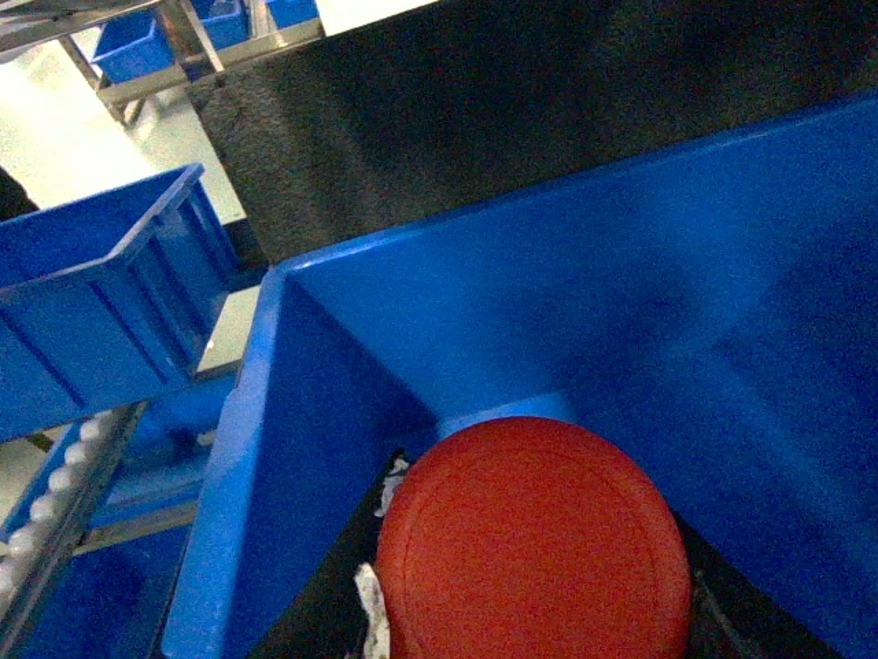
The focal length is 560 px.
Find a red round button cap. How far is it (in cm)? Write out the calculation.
Location: (528, 542)
Edges: (380, 538), (679, 538)
Size in pixels = 679 - 380 = 299 px
Real size ~ 3.7 cm
Depth = focal length * real size / size in pixels = 560 * 3.7 / 299 = 6.9 cm
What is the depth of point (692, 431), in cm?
38.1
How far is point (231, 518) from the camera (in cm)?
20.8
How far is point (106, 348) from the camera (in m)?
0.563
